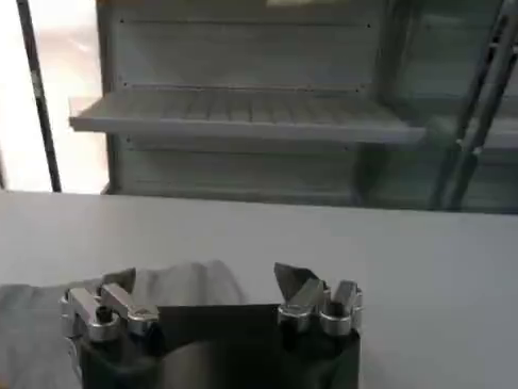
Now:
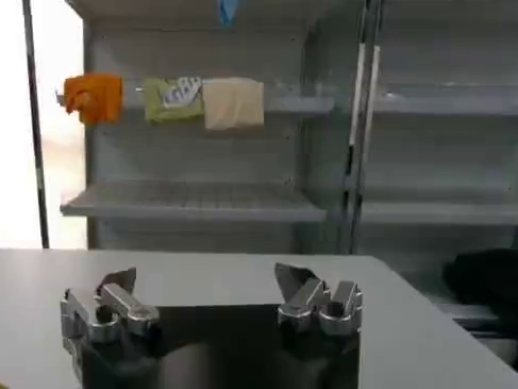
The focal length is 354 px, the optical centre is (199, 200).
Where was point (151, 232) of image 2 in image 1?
[184, 152]
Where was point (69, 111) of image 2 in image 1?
out of view
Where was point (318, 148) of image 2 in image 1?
[420, 39]
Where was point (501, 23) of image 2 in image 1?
out of view
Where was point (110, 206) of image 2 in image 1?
[133, 119]
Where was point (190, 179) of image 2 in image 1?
[234, 84]
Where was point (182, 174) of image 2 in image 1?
[223, 77]
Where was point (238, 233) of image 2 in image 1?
[291, 155]
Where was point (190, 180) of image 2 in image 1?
[234, 86]
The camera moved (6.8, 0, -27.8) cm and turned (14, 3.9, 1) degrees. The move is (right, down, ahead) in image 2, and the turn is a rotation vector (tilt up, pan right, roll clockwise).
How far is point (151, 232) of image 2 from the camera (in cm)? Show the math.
Match in image 1: (184, 152)
Lens distortion: small
Without the rotation = (184, 152) rotated by (-14, -3.9, -1) degrees = (160, 239)
Parallax in x = 160 - 151 = 9 px, too small to triangulate
Estimated depth ≈ 157.8 cm
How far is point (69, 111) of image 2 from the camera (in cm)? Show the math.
Match in image 1: out of view, so can't triangulate
Estimated depth ≈ 113.9 cm
